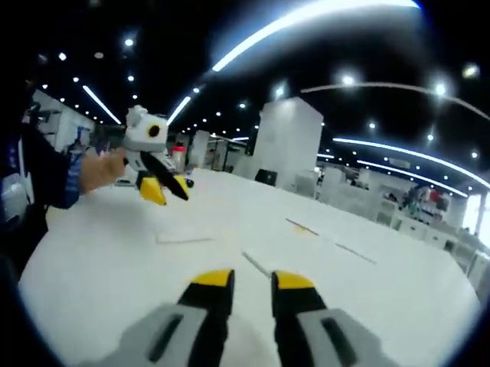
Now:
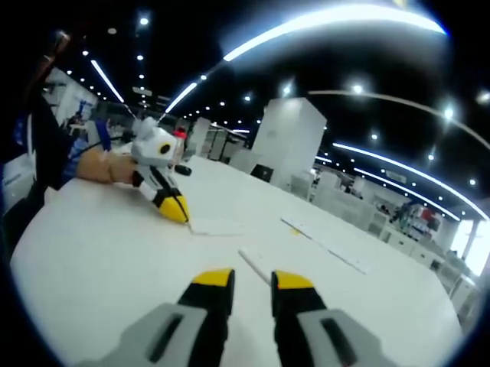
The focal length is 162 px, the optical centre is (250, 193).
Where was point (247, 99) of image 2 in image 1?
[242, 106]
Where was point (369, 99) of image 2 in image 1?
[363, 88]
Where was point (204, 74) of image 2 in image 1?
[197, 87]
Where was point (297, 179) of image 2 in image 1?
[301, 179]
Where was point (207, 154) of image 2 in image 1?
[210, 166]
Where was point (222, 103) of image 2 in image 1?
[218, 113]
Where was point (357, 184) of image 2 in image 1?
[362, 176]
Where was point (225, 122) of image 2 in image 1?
[224, 132]
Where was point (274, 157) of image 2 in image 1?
[276, 160]
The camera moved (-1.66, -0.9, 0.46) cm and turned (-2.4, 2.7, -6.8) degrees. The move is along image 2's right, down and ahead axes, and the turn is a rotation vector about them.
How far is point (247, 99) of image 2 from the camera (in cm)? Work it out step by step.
Match in image 1: (242, 106)
Lens distortion: too large to triangulate
Depth by eye ≈ 385.8 cm
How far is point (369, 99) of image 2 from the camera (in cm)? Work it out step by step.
Match in image 1: (363, 88)
Lens distortion: too large to triangulate
Depth by eye ≈ 201.8 cm
